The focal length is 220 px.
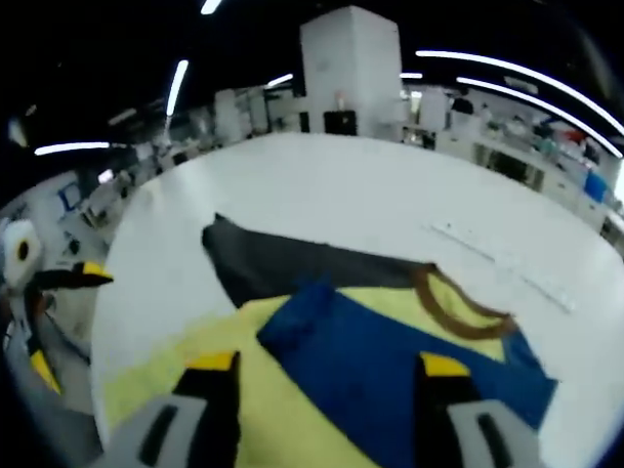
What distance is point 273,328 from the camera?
0.187m

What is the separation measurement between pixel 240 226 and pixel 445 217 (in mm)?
363

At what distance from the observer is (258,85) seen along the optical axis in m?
4.440

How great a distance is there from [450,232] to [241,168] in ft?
2.311

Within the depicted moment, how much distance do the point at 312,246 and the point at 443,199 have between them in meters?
0.310

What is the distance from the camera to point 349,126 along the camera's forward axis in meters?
2.342

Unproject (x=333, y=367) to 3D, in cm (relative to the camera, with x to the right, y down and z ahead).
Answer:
(1.6, 10.6, 14.8)

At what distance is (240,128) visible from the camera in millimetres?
4810

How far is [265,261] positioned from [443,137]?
221.7 cm

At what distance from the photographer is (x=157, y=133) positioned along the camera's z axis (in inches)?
150.56

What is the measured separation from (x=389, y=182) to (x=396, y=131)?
7.783ft

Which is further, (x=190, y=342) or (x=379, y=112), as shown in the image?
(x=379, y=112)

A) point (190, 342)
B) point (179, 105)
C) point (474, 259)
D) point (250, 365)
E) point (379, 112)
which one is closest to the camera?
point (250, 365)

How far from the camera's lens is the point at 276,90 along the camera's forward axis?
14.313 ft

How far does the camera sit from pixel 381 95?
7.745 feet

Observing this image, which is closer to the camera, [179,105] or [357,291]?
[357,291]

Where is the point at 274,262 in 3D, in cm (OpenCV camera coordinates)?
(-4.7, 3.5, 26.5)

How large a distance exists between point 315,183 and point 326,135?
0.803 metres

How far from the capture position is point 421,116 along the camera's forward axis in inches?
70.36

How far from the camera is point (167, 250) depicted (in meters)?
0.352

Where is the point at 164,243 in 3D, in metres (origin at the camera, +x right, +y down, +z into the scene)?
(-0.312, 0.012, 0.379)

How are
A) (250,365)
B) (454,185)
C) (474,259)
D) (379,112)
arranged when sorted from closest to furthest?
(250,365), (474,259), (454,185), (379,112)

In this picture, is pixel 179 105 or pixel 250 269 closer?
pixel 250 269
